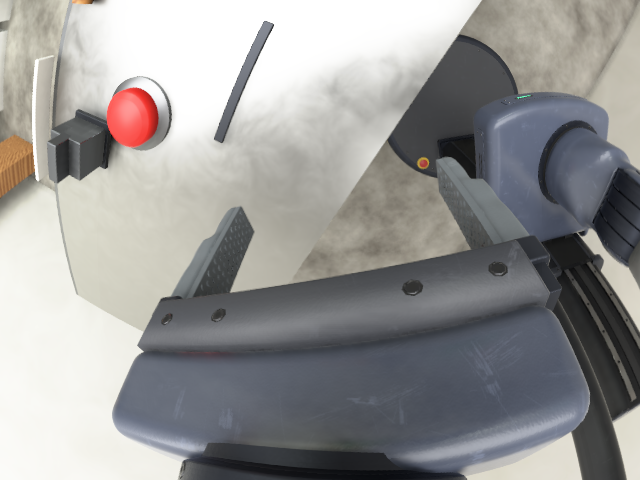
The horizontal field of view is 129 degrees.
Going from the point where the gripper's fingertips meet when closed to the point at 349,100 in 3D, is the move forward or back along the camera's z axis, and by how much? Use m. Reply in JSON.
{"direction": "forward", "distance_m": 0.176}

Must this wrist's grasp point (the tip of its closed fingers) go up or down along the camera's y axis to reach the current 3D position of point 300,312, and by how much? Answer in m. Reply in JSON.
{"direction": "down", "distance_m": 0.041}

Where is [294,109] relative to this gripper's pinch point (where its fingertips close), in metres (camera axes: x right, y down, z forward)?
(-0.043, -0.146, 0.188)

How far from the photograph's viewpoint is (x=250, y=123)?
1.166ft

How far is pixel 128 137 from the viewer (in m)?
0.32

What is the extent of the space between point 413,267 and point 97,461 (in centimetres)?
155.7

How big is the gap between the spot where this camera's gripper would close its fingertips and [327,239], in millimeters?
1447

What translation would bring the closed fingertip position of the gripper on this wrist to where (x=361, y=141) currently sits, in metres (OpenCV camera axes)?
(0.046, -0.109, 0.209)

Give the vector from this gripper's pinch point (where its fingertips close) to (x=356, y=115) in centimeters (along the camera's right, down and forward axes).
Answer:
(3.7, -13.8, 18.7)

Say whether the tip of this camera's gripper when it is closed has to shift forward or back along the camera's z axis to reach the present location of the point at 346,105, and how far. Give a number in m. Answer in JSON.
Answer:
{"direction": "forward", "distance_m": 0.180}

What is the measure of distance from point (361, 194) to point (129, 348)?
4.863 ft

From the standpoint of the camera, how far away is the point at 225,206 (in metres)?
0.44

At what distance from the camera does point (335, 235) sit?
158.0 centimetres

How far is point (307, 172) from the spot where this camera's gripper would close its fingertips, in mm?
255

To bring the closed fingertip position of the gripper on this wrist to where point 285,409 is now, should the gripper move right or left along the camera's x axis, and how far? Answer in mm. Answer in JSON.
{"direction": "left", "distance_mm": 16}

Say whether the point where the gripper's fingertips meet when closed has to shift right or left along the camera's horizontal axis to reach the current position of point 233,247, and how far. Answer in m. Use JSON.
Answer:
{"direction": "left", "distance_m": 0.055}

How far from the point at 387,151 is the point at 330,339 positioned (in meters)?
1.32

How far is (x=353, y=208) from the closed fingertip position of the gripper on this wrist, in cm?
132.9

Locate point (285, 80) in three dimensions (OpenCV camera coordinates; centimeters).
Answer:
(-4.4, -20.2, 31.8)

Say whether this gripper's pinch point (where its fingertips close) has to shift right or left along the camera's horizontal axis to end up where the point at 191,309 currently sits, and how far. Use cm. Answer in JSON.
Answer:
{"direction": "left", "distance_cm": 4.8}
